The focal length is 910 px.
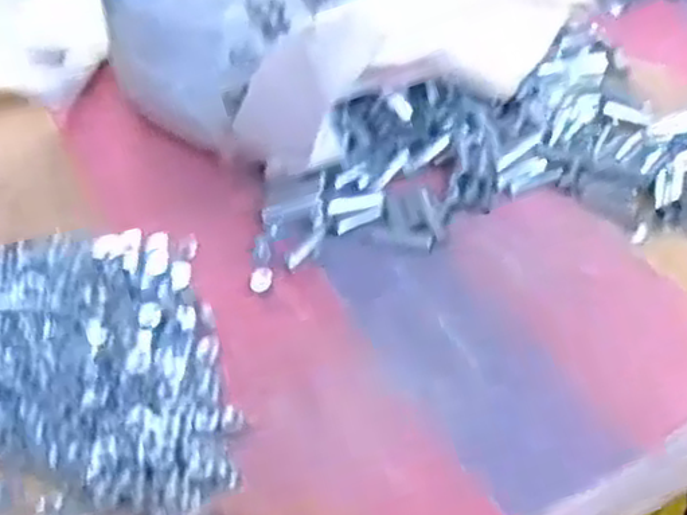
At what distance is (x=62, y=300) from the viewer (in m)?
0.580

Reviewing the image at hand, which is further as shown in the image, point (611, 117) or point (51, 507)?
point (611, 117)

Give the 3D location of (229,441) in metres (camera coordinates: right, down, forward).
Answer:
(-0.061, 0.100, 0.503)

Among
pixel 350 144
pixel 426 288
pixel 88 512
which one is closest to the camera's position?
pixel 88 512

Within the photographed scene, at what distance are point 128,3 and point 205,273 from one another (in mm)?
246

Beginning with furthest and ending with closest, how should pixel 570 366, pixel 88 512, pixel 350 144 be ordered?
pixel 350 144 > pixel 570 366 > pixel 88 512

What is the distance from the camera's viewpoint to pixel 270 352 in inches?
22.16

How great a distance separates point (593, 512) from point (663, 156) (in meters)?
0.322

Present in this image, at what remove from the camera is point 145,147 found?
2.445 feet

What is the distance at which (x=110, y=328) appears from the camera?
56.1cm

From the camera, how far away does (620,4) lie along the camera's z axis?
3.037 feet

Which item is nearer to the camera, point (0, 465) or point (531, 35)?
point (0, 465)

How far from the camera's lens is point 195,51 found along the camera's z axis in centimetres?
70.3

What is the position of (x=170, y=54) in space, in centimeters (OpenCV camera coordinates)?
(-13.3, -15.7, 70.4)

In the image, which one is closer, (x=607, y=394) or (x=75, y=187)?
(x=607, y=394)

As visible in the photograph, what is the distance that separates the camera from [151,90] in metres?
0.723

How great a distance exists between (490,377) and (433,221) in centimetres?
14.1

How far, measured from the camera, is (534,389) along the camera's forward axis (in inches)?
20.86

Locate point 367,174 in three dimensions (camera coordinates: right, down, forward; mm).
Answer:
(19, -64, 688)

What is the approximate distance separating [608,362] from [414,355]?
11.7 centimetres

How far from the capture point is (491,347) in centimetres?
55.4

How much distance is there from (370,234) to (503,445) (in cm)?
19.4

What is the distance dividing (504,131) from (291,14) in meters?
0.187
